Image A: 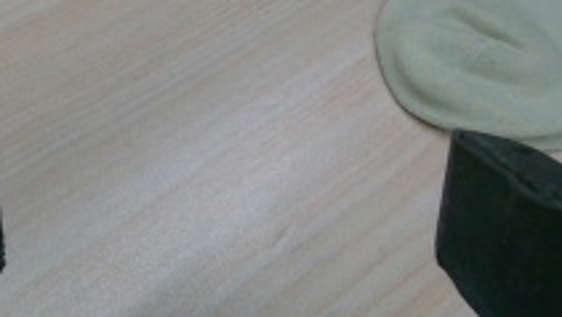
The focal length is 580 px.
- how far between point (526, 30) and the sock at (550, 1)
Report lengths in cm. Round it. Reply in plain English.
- Straight line: 2 centimetres.
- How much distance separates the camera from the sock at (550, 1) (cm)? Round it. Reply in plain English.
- The camera is 23 centimetres from the sock at (550, 1).
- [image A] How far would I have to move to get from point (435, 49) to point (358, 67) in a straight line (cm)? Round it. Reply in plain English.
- About 3 centimetres.
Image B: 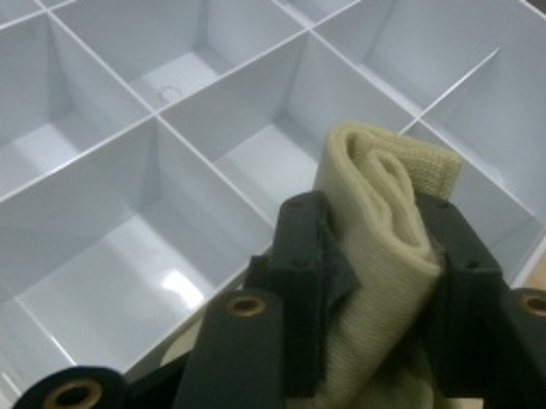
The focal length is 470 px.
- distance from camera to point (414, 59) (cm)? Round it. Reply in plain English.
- 25 centimetres.
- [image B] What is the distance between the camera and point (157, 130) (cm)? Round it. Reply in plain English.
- About 17 centimetres from the camera.
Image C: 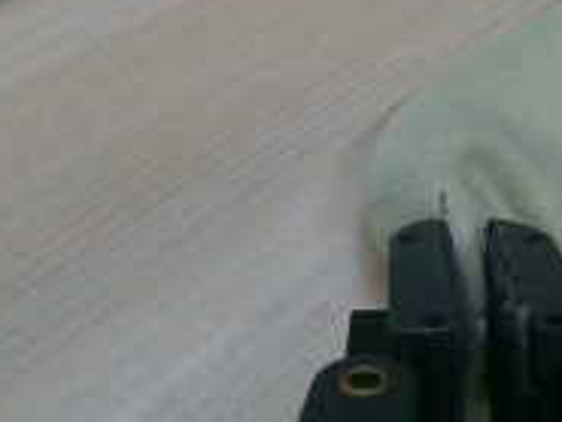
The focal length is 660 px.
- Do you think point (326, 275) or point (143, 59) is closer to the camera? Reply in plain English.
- Point (326, 275) is nearer the lens.
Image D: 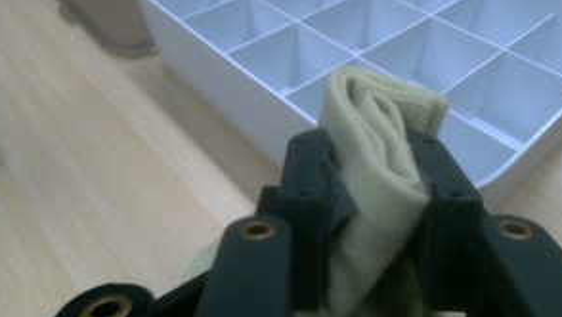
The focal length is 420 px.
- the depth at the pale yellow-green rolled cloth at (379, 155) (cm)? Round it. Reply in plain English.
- Approximately 8 centimetres.
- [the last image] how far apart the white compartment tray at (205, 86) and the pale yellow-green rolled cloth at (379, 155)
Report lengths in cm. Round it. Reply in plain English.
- My estimate is 23 centimetres.
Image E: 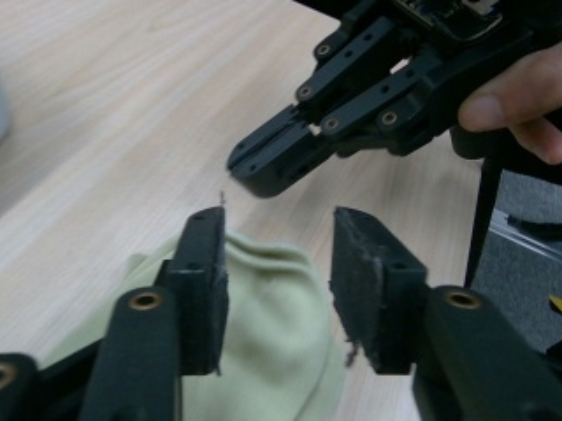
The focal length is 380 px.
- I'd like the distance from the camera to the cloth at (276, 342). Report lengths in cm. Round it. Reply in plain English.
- Maybe 17 centimetres.
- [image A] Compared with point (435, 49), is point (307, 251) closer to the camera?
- yep
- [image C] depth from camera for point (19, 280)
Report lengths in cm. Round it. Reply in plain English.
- I'd estimate 13 centimetres.
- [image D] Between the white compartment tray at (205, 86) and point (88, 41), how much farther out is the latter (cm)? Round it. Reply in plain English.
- Point (88, 41) is 10 centimetres farther back.
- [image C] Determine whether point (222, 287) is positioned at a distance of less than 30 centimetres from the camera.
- yep
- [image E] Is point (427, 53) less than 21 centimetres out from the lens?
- yep
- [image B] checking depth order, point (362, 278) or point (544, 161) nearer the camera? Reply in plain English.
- Pretty sure it's point (362, 278).
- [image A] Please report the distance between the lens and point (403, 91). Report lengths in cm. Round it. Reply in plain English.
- It's roughly 19 centimetres from the lens.
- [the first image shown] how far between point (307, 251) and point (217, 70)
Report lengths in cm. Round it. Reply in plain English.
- My estimate is 6 centimetres.
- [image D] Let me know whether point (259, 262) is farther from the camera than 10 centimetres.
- nope
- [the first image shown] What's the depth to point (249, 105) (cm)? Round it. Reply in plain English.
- Approximately 18 centimetres.
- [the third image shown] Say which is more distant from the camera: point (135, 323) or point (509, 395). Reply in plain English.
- I'd go with point (135, 323).
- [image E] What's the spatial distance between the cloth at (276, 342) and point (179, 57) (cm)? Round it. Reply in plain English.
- Around 21 centimetres.
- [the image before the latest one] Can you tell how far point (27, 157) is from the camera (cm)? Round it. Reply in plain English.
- Approximately 31 centimetres.
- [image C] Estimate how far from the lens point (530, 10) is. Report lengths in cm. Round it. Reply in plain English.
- Its depth is about 16 centimetres.
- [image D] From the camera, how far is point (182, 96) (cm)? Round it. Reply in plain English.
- I'd estimate 34 centimetres.
